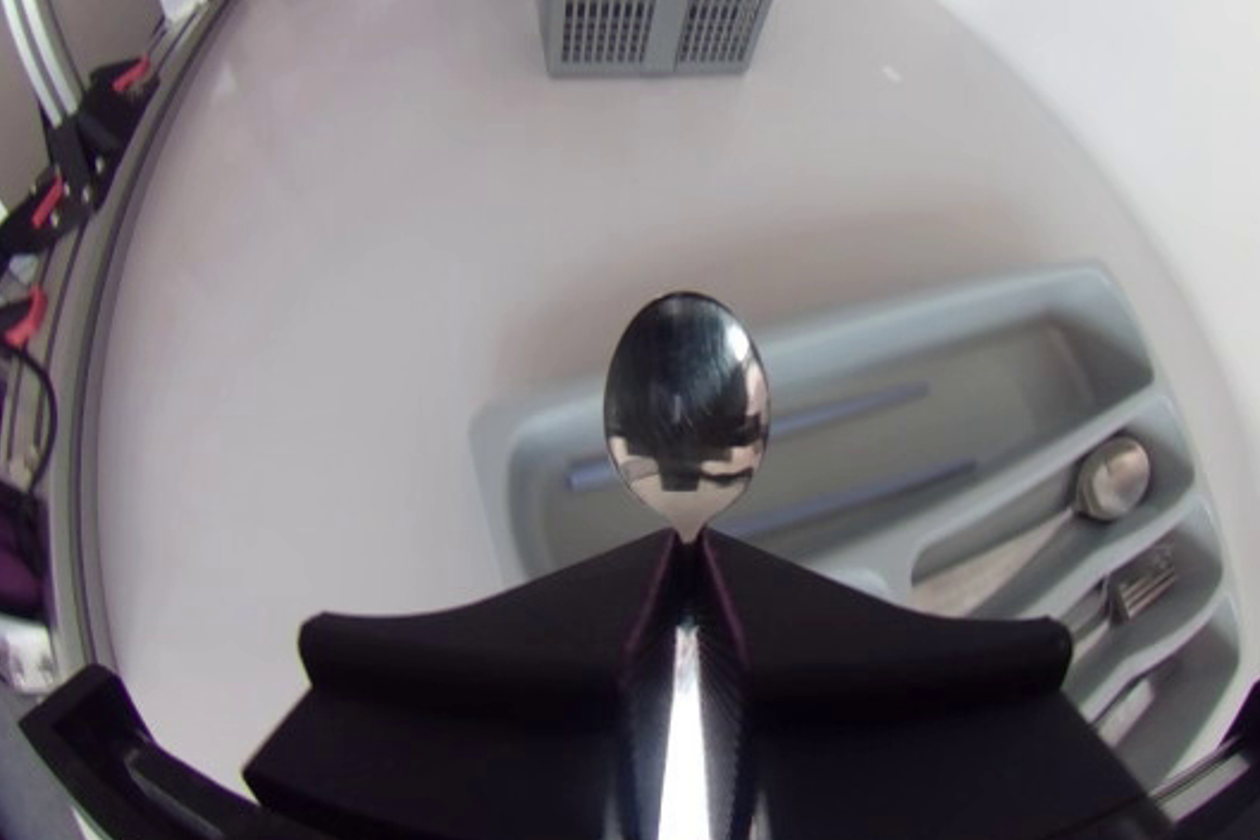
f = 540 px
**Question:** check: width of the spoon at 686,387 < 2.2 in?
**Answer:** yes

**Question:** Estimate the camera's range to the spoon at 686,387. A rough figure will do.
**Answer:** 4 in

